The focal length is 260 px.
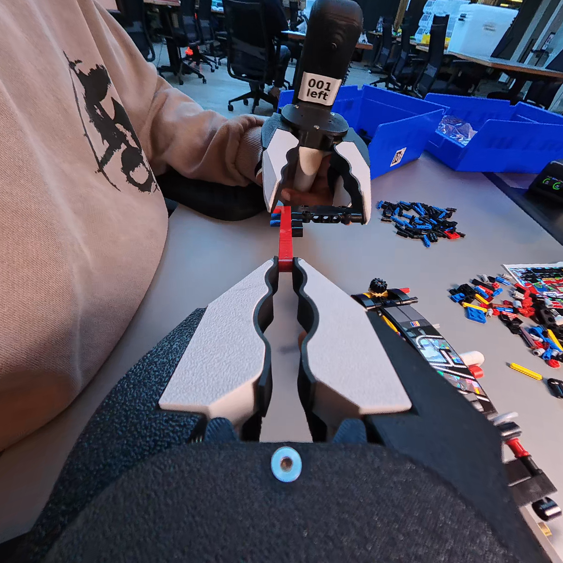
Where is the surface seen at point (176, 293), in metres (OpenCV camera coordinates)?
(-0.103, 0.012, 0.257)

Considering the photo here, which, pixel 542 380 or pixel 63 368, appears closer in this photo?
pixel 63 368

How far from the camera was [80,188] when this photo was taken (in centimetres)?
20.8

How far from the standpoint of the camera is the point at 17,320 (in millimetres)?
147

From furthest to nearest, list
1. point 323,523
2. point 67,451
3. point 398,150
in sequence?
point 398,150 > point 67,451 > point 323,523

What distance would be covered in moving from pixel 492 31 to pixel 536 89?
1.058 metres

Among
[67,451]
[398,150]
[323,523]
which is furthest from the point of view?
[398,150]

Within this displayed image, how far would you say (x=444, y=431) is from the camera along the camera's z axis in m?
0.057

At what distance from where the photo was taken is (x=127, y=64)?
0.311 m

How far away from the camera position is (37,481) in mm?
151

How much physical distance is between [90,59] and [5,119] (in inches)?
5.71

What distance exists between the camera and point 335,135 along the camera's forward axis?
26.0 centimetres

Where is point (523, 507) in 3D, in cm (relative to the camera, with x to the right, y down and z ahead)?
(11.7, 10.9, 11.9)

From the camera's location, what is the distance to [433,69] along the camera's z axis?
277.1 cm

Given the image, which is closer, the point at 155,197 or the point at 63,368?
the point at 63,368

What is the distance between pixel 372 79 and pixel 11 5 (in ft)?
20.918

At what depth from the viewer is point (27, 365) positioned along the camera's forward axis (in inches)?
5.93

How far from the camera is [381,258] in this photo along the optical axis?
32.2 cm

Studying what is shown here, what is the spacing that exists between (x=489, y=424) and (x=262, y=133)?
268 mm

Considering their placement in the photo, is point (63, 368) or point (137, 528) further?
point (63, 368)

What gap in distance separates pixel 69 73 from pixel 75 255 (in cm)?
15.2

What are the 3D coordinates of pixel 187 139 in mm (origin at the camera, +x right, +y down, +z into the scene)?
(-119, -182, 334)

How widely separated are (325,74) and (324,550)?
322 millimetres
